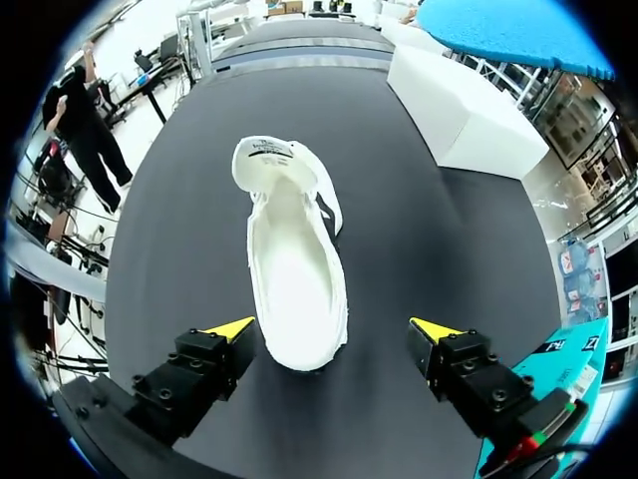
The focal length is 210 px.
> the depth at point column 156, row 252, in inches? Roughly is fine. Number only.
10
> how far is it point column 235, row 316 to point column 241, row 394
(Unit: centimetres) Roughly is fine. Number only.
11
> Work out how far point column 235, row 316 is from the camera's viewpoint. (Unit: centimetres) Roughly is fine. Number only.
23
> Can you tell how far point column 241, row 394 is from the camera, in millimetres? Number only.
197
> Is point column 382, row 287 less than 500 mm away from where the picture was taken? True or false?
True.
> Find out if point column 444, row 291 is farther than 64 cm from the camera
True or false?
False.
